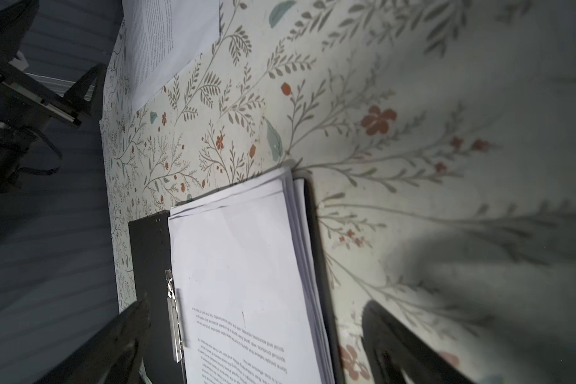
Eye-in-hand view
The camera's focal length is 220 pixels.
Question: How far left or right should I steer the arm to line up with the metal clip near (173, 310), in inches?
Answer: Left: 4.0 inches.

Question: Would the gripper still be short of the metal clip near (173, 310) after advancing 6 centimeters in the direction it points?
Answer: Yes.

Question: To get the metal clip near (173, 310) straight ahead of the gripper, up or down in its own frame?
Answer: Down.

